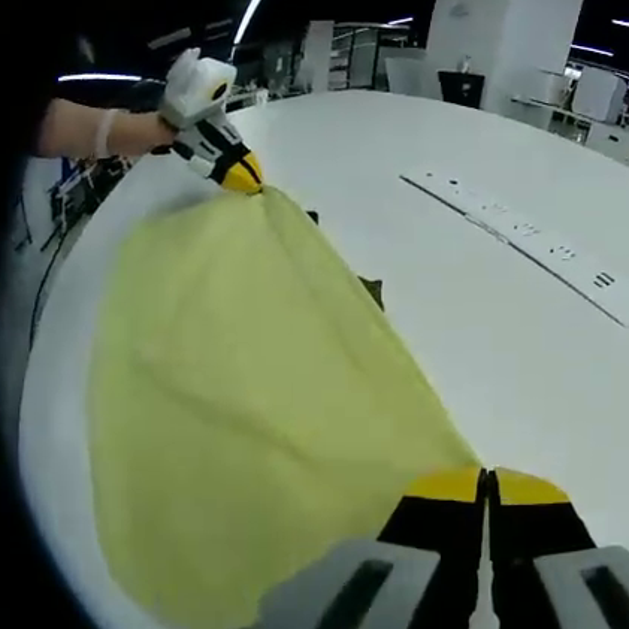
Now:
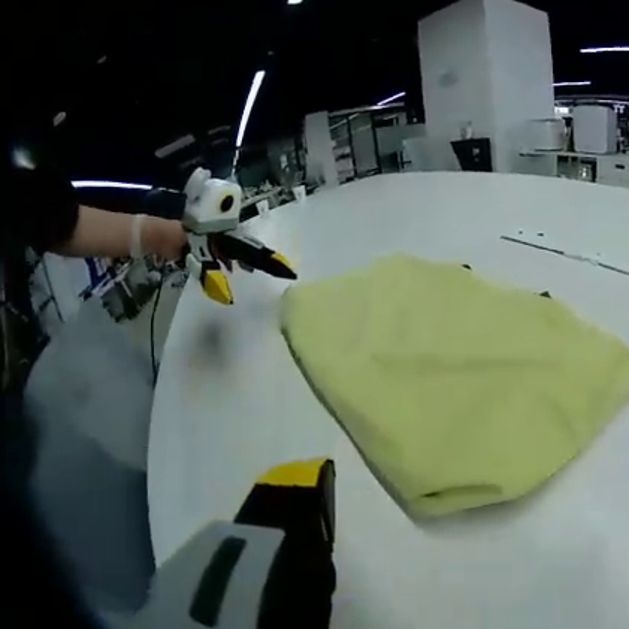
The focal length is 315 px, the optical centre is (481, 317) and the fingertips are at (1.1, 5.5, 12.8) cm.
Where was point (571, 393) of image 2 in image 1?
[326, 517]
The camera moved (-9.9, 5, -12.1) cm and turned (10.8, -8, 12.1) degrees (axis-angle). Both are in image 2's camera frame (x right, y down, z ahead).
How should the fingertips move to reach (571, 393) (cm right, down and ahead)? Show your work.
In image 1: (326, 517)
Lens distortion: too large to triangulate
Depth ≈ 20.1 cm
Right of the camera ≈ 6.0 cm
Down from the camera ≈ 5.1 cm
From the fingertips = (right, down, depth) − fingertips = (6.0, 5.1, 20.1) − (1.1, 5.5, 12.8) = (4.9, -0.4, 7.3) cm
Between the fingers? no
